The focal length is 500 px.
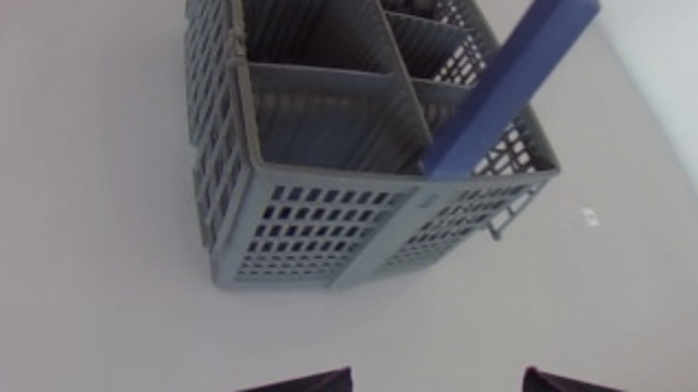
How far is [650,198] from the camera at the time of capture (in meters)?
0.483

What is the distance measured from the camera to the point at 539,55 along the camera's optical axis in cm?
14.3

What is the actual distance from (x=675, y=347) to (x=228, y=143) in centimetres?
42.3

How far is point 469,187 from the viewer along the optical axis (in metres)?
0.202

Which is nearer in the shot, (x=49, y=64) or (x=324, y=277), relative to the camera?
(x=324, y=277)

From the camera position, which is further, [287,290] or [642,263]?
[642,263]

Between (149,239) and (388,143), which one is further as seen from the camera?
(149,239)

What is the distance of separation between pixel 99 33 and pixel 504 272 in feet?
1.121

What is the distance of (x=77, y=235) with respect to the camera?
243 millimetres

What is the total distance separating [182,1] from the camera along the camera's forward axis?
361mm

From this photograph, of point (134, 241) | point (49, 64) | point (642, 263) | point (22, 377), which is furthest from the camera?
point (642, 263)

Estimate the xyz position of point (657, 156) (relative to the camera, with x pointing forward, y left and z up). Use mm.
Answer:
(542, -384, 59)

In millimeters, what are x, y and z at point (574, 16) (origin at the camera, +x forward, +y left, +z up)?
(132, -65, 56)

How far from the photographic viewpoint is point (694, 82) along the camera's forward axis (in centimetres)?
55.1

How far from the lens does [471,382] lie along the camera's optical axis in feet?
0.930

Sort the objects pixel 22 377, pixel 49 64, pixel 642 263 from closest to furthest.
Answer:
pixel 22 377, pixel 49 64, pixel 642 263

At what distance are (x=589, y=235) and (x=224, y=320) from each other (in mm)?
317

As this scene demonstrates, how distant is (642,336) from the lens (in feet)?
1.189

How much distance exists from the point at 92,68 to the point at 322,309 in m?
0.222

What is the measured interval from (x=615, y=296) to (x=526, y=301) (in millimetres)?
109

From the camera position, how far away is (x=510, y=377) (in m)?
0.295

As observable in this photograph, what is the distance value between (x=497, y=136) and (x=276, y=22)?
0.580 feet

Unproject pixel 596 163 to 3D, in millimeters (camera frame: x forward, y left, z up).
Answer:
(466, -251, 38)
